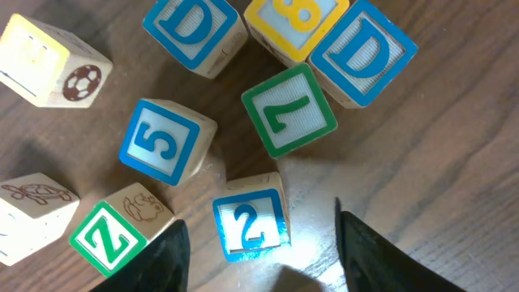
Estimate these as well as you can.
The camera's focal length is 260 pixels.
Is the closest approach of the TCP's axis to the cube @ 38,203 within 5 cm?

Nope.

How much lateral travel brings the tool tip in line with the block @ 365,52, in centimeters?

It's 4.2 cm to the right.

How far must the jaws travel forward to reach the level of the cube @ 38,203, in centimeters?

Estimated 3.7 cm.

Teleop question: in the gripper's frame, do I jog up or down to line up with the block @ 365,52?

You'd move up.

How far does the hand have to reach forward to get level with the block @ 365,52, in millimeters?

36 mm.

